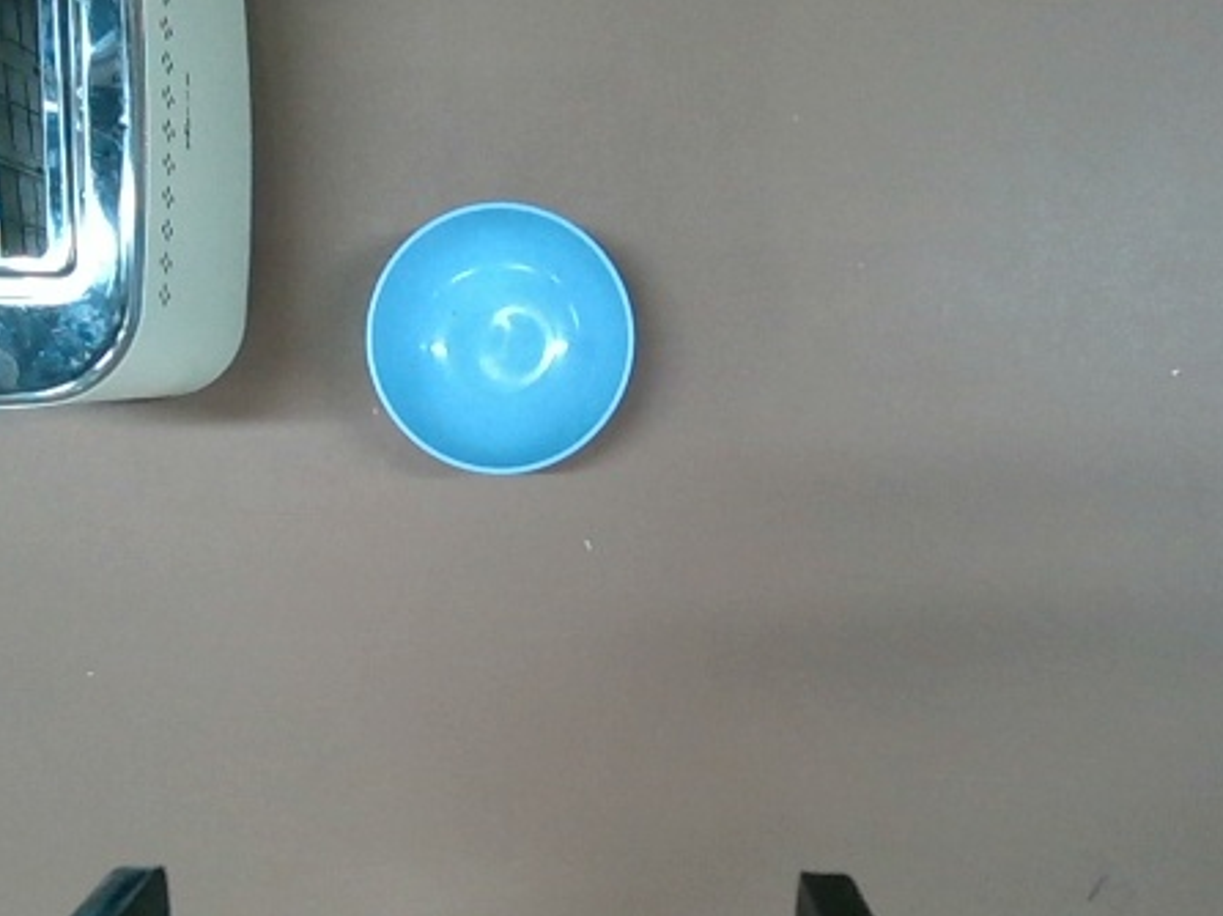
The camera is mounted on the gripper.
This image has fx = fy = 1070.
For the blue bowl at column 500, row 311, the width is 13.7 centimeters.
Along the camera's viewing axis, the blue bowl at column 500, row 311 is 56.7 centimeters out.
